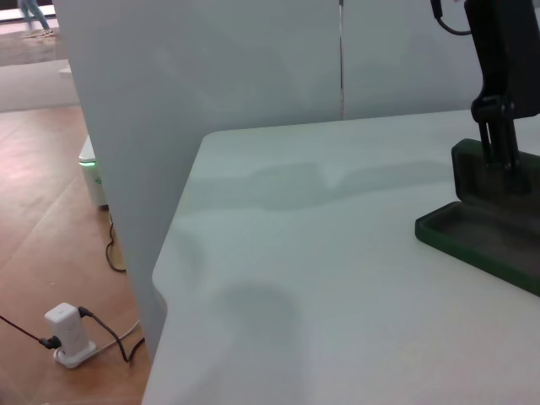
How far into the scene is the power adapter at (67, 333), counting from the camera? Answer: The depth at the power adapter at (67, 333) is 135.1 centimeters.
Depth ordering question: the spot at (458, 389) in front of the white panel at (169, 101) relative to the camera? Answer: yes
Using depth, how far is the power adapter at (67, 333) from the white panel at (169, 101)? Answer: Measured in 3D, the distance from the power adapter at (67, 333) to the white panel at (169, 101) is 86.9 centimeters.
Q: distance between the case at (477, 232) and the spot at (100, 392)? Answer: Taking depth into account, the case at (477, 232) and the spot at (100, 392) are 114.5 centimeters apart.
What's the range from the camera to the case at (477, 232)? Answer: Looking through the camera, the case at (477, 232) is about 45.5 centimeters away.
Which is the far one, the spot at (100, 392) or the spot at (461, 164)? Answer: Between the spot at (100, 392) and the spot at (461, 164), the object deeper in the scene is the spot at (100, 392).
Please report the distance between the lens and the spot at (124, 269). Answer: The picture puts the spot at (124, 269) at a depth of 177.8 centimeters.
